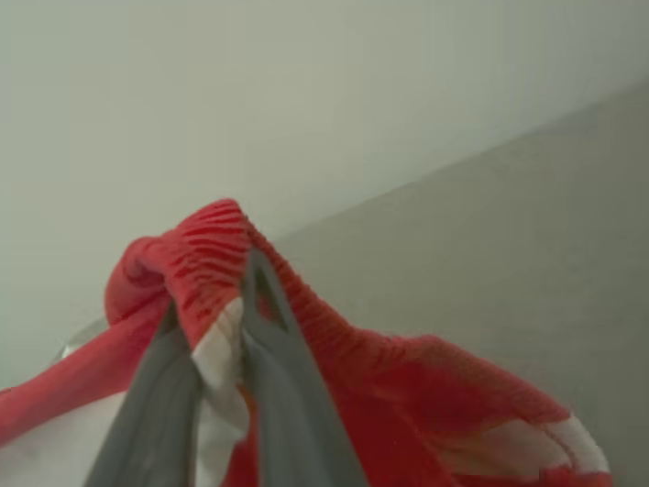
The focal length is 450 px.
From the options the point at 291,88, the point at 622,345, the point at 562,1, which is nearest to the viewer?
the point at 622,345

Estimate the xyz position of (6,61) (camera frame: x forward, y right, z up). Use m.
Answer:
(0.607, -0.470, 0.273)

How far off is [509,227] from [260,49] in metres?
0.366

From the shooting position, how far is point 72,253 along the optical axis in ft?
2.513

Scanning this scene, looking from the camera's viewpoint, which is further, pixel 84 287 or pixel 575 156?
pixel 84 287

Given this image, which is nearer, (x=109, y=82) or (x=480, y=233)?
(x=480, y=233)

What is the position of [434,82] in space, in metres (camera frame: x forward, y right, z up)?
(0.547, 0.123, 0.184)

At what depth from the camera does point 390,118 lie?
1.894 feet

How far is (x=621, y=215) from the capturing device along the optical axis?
328 millimetres

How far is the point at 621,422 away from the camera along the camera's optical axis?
22.0 cm

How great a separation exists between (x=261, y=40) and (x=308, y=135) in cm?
13.0

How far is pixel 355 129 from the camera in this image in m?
0.592

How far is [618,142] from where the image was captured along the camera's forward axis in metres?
0.396

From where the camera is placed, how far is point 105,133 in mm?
658

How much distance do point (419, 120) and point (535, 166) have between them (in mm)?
174

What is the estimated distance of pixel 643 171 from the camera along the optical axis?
1.154 ft

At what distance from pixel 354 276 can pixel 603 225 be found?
7.92 inches

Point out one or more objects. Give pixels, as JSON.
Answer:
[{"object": "garment", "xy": [210, 264]}]
